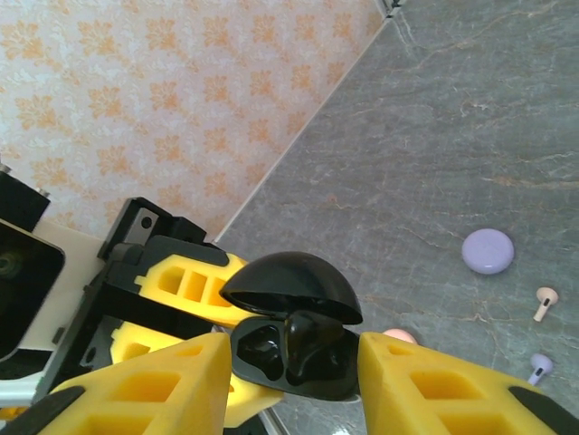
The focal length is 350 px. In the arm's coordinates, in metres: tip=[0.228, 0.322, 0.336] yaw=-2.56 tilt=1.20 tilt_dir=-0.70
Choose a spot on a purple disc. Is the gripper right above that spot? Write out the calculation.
Purple disc: pixel (488, 251)
Where the gripper would land: (307, 353)
Offset right in the picture ~ 0.037 m
Offset up in the picture ~ 0.161 m
Picture right, in the arm's axes = (cos(yaw), sin(yaw)) = (cos(-2.56), sin(-2.56)) = (-0.836, -0.549)
Picture up, in the arm's axes = (-sin(yaw), cos(yaw)) = (0.549, -0.836)
Move = offset right * picture right + offset up * picture up = 0.037 * (-0.836, -0.549) + 0.161 * (0.549, -0.836) = (0.057, -0.155) m
New position = tip + move = (0.228, 0.322) + (0.057, -0.155) = (0.285, 0.167) m
Length of the move = sqrt(0.057**2 + (-0.155)**2) = 0.165 m
Lined up (within 0.02 m)? 0.165 >= 0.02, so no
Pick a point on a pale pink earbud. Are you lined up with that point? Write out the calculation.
Pale pink earbud: pixel (545, 302)
Where the gripper would land: (307, 353)
Offset right in the picture ~ 0.066 m
Offset up in the picture ~ 0.102 m
Picture right, in the arm's axes = (cos(yaw), sin(yaw)) = (cos(-2.56), sin(-2.56)) = (-0.836, -0.549)
Picture up, in the arm's axes = (-sin(yaw), cos(yaw)) = (0.549, -0.836)
Move = offset right * picture right + offset up * picture up = 0.066 * (-0.836, -0.549) + 0.102 * (0.549, -0.836) = (0.001, -0.122) m
New position = tip + move = (0.228, 0.322) + (0.001, -0.122) = (0.229, 0.200) m
Length of the move = sqrt(0.001**2 + (-0.122)**2) = 0.122 m
Lined up (within 0.02 m)? 0.122 >= 0.02, so no
